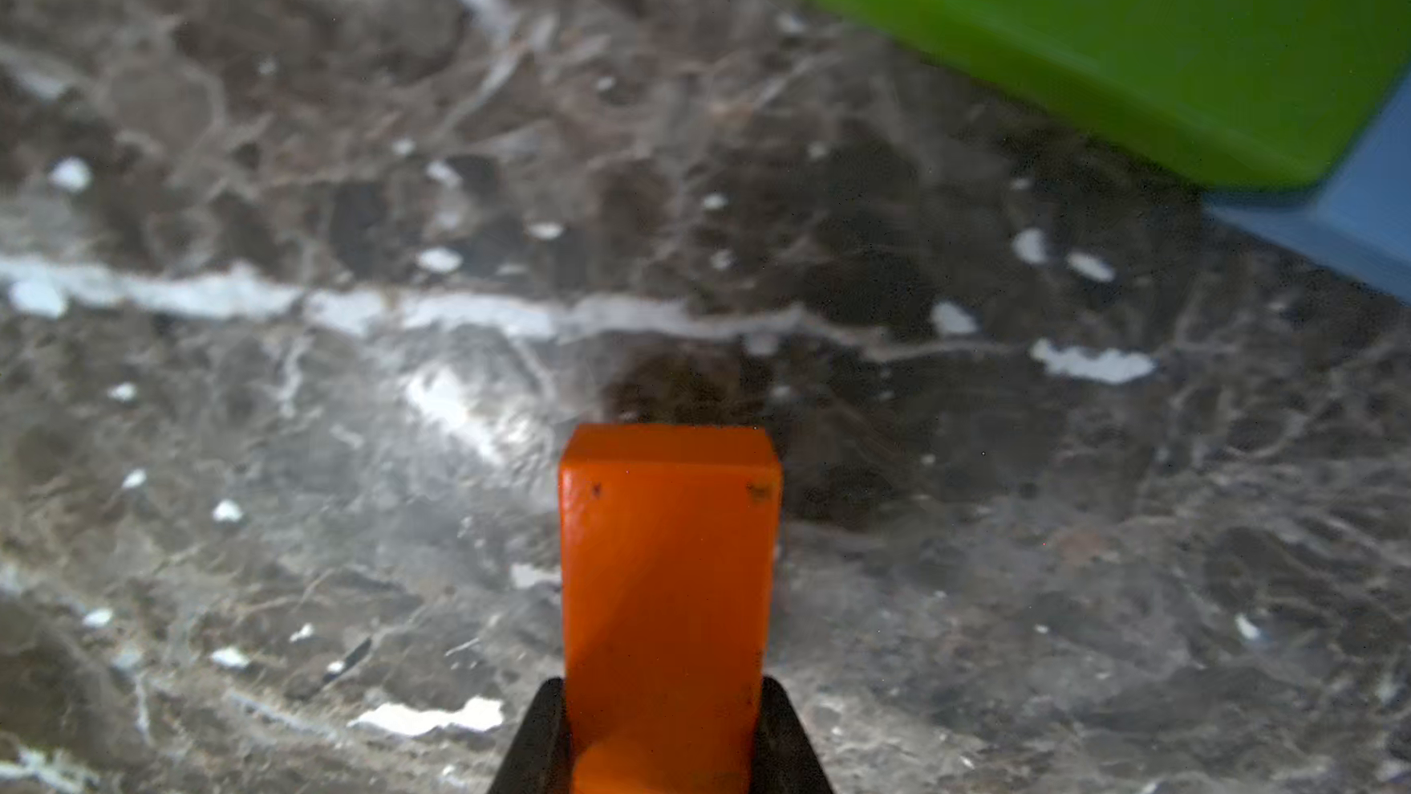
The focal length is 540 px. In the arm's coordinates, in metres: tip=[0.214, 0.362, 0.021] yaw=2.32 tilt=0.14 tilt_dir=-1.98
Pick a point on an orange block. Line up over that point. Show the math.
Orange block: pixel (667, 605)
Going straight down, the gripper lands at: (658, 696)
Offset right in the image ≈ 0.002 m
Offset up in the image ≈ 0.030 m
Image right, in the arm's axes = (cos(yaw), sin(yaw)) = (cos(2.32), sin(2.32)) = (-0.681, 0.732)
Image up, in the arm's axes = (-sin(yaw), cos(yaw)) = (-0.732, -0.681)
Move = offset right × image right + offset up × image up = 0.002 × (-0.681, 0.732) + 0.030 × (-0.732, -0.681) = (-0.023, -0.019) m
New position = tip + move = (0.214, 0.362) + (-0.023, -0.019) = (0.191, 0.343) m
Length of the move = √((-0.023)² + (-0.019)²) = 0.030 m
Lined up already (within 0.02 m)? 0.030 ≥ 0.02, so no
